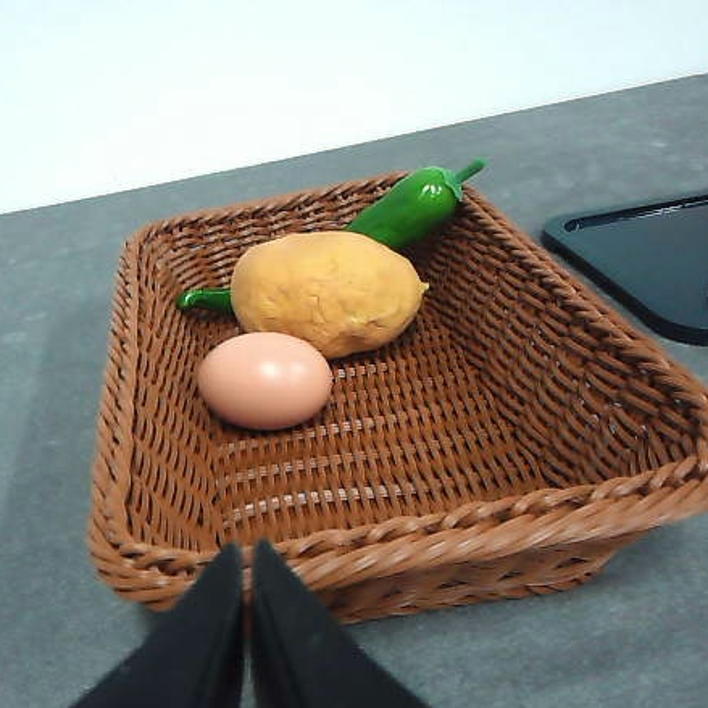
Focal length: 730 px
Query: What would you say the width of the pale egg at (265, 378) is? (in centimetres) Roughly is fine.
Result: approximately 6 cm
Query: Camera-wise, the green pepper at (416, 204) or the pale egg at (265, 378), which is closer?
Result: the pale egg
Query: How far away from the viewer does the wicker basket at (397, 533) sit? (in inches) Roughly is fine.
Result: approximately 8 in
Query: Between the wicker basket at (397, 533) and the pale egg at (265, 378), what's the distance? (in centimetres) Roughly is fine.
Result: approximately 12 cm
